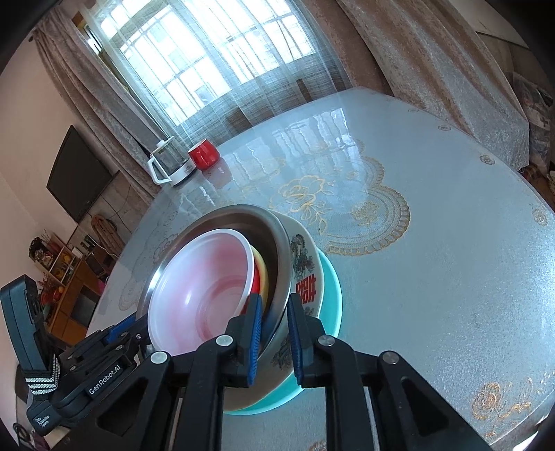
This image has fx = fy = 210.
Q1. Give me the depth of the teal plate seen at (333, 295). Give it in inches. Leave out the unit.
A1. 6.4

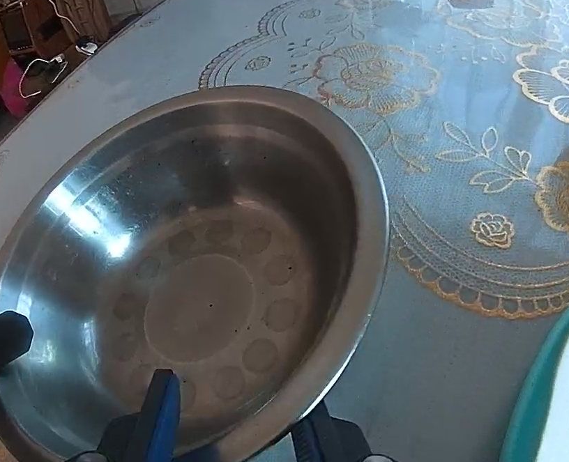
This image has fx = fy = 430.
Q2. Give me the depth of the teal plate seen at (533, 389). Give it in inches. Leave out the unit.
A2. 4.9

